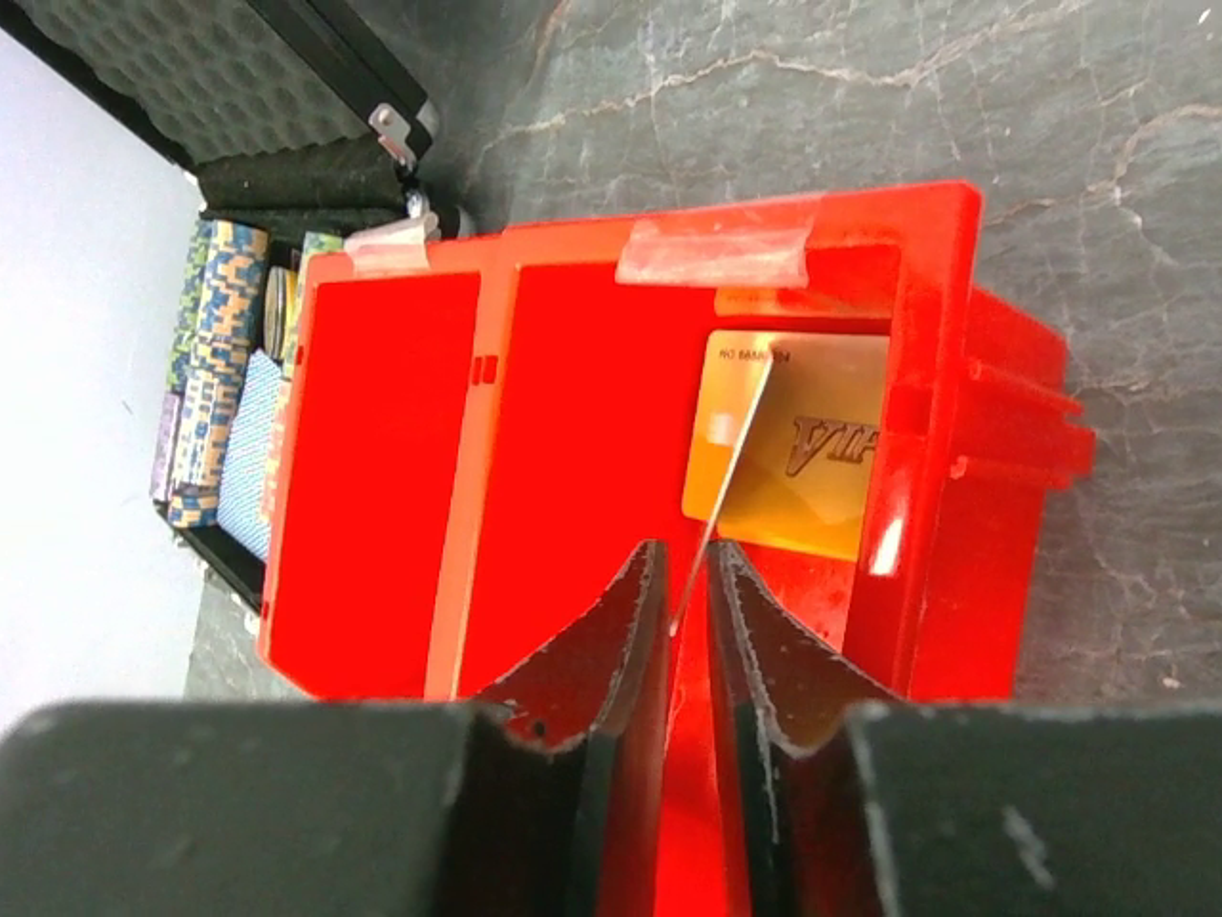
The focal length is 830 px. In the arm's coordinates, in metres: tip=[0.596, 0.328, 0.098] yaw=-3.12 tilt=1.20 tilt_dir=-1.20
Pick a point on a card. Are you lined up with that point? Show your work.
Card: pixel (797, 488)
Where the gripper would land if lowered vertically: (900, 572)
Gap right in the picture ~ -0.021 m
Gap up in the picture ~ 0.021 m
Picture right, in the arm's axes = (cos(yaw), sin(yaw)) = (cos(-3.12), sin(-3.12)) = (-1.000, -0.022)
Picture up, in the arm's axes = (-sin(yaw), cos(yaw)) = (0.022, -1.000)
Move = gap right * picture right + gap up * picture up = -0.021 * (-1.000, -0.022) + 0.021 * (0.022, -1.000) = (0.021, -0.021) m
Goal = tip + move = (0.596, 0.328) + (0.021, -0.021) = (0.617, 0.307) m
Length of the move = sqrt(0.021**2 + (-0.021)**2) = 0.030 m
Lined up (within 0.02 m)? 0.030 >= 0.02, so no
